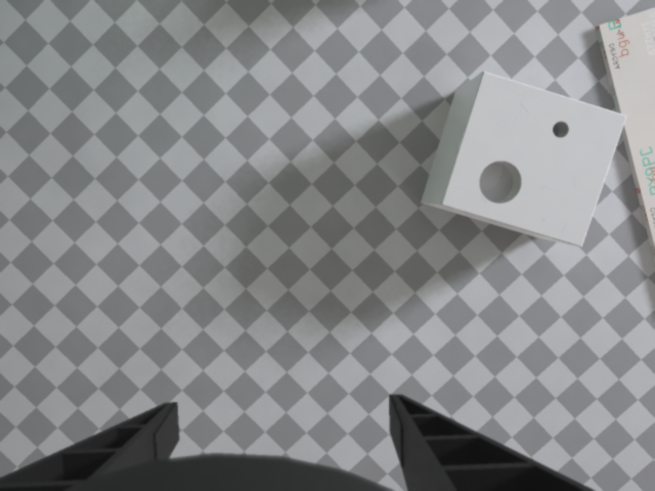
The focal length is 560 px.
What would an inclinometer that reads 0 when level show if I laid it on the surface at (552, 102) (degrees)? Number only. 0
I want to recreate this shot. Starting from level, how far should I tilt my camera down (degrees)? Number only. 84
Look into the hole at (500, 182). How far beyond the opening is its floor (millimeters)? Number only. 11
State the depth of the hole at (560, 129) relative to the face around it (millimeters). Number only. 10
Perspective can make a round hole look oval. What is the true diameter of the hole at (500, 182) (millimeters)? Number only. 18
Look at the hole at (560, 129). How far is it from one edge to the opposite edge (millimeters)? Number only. 7
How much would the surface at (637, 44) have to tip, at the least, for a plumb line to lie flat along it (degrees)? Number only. 90
